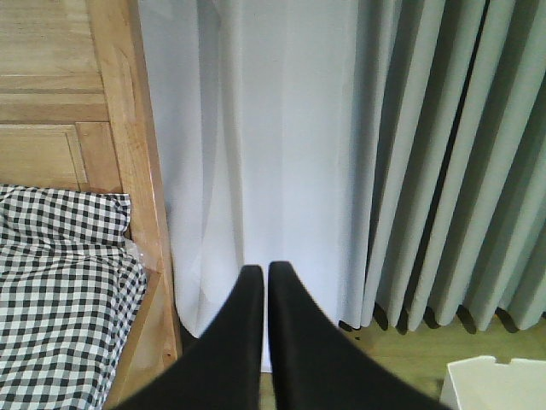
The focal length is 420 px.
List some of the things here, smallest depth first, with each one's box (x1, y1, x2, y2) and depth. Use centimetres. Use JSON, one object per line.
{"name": "black white checkered bedding", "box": [0, 184, 146, 409], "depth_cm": 67.1}
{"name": "wooden bed frame", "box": [0, 0, 181, 407], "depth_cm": 75.9}
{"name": "white sheer curtain", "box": [140, 0, 546, 336], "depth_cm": 99.4}

